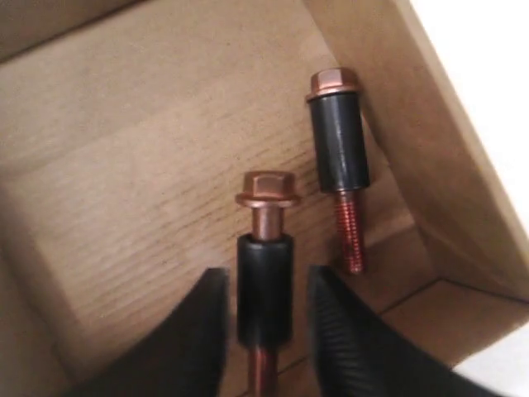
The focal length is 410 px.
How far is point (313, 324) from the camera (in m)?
0.11
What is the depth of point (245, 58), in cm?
15.6
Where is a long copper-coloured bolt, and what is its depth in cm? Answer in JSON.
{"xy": [333, 97], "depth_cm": 14.7}
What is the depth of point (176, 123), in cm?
15.4
